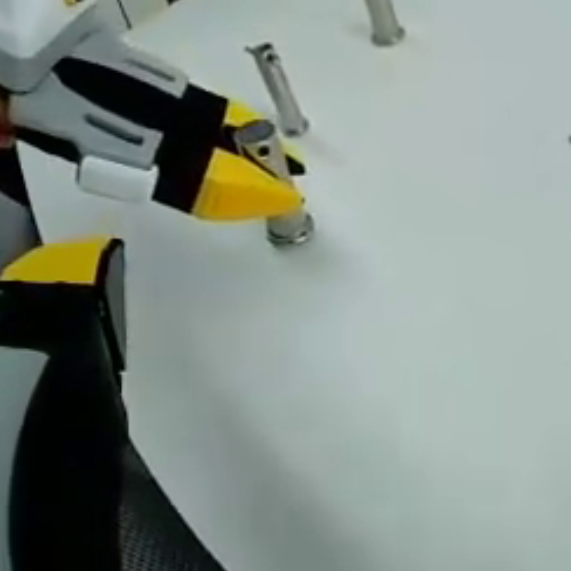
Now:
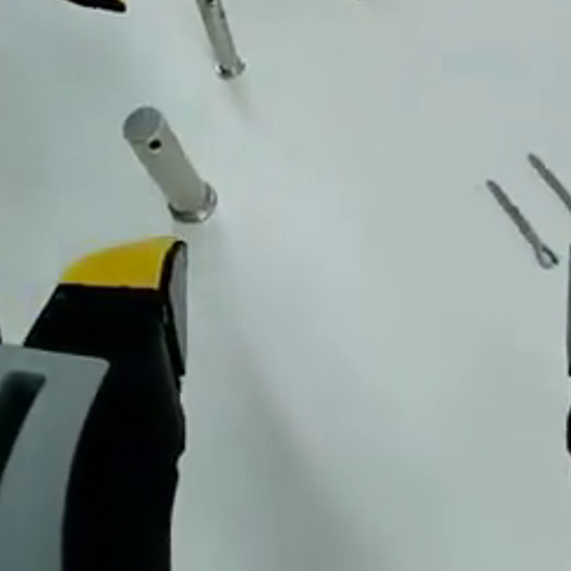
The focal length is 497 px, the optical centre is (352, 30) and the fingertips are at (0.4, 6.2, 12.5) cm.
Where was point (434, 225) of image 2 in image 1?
[536, 182]
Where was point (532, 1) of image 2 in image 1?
[541, 4]
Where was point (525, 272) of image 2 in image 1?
out of view
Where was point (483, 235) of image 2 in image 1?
out of view
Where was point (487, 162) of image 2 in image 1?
[559, 123]
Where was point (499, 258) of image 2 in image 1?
out of view
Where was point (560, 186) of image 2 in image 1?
out of view
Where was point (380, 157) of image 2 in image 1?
[465, 150]
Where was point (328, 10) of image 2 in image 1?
[367, 61]
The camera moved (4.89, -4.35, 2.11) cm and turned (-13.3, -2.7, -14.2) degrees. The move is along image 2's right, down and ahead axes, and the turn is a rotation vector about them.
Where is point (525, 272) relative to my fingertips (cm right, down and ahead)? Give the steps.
Match in image 1: out of view, so can't triangulate
Depth ≈ 18.4 cm
Right of the camera ≈ 7.3 cm
Down from the camera ≈ 10.3 cm
Offset = (right, down, depth) − fingertips = (7.3, 10.3, 18.4) − (0.4, 6.2, 12.5) = (6.9, 4.1, 5.9) cm
Would the fingertips close on that exact spot? no
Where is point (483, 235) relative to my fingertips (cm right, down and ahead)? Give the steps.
Match in image 1: out of view, so can't triangulate
Depth ≈ 20.1 cm
Right of the camera ≈ 5.8 cm
Down from the camera ≈ 9.1 cm
Offset = (right, down, depth) − fingertips = (5.8, 9.1, 20.1) − (0.4, 6.2, 12.5) = (5.4, 2.9, 7.6) cm
Would the fingertips close on that exact spot? no
